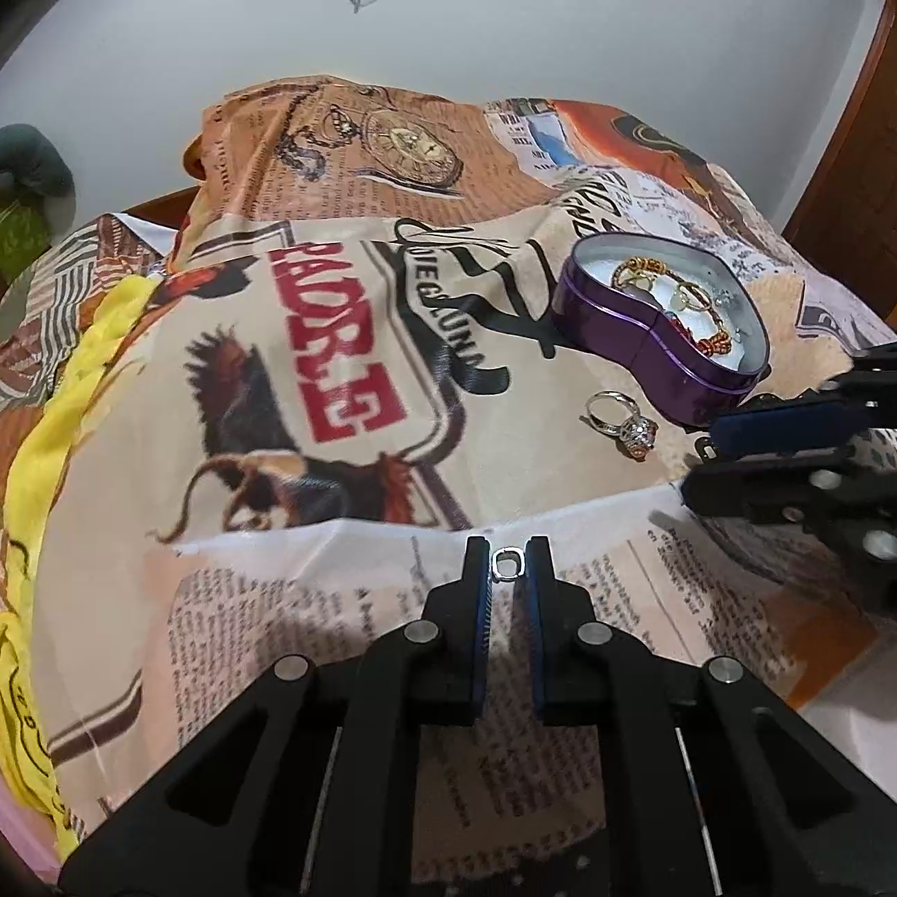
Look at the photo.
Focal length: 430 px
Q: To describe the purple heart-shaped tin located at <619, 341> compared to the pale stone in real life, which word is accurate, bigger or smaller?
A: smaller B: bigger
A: B
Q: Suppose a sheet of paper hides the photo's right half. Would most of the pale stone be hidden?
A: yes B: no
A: A
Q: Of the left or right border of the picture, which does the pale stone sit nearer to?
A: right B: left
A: A
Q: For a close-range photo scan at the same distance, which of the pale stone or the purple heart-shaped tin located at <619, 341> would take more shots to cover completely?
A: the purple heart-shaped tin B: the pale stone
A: A
